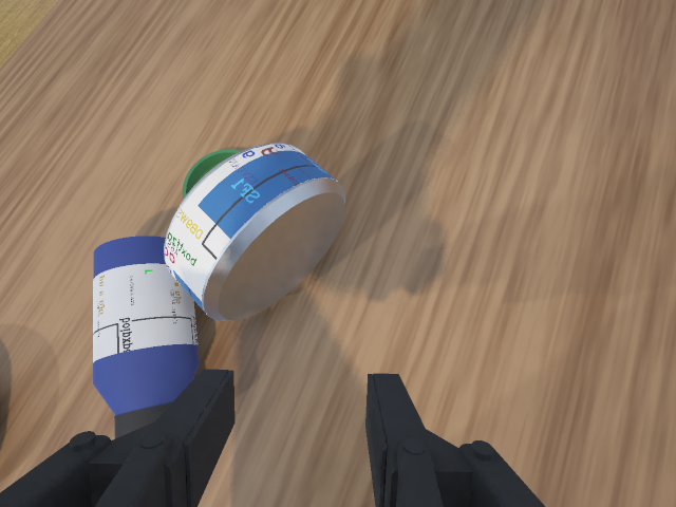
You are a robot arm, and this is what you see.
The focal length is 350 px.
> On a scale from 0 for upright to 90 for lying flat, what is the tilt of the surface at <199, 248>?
58°.
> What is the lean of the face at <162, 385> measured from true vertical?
38°.
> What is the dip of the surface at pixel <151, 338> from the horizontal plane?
35°.
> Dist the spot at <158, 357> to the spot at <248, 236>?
7.8 cm.
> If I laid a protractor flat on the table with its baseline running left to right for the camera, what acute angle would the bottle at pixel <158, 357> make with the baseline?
77°.
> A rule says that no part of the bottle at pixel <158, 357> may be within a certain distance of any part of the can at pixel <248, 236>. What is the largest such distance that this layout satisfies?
0.8 cm.
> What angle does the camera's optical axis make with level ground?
71°.
